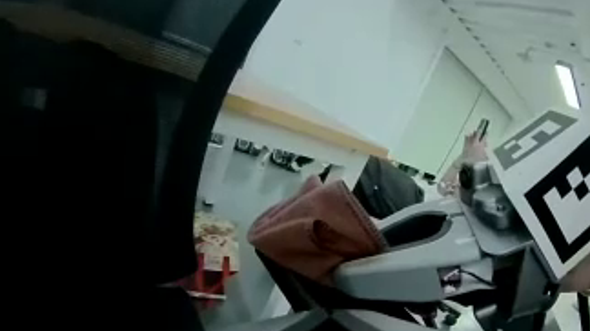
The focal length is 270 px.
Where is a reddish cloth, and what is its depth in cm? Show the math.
Pixel: (319, 230)
Edges: (280, 264), (359, 206)
Size in pixels = √((359 - 280)² + (264 - 206)²) = 98 px
Real size ≈ 7.3 cm
Distance = focal length · real size / size in pixels = 270 · 7.3 / 98 = 20.1 cm
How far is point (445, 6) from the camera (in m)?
3.122
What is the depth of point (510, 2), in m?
2.290
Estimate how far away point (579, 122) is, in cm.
11.4
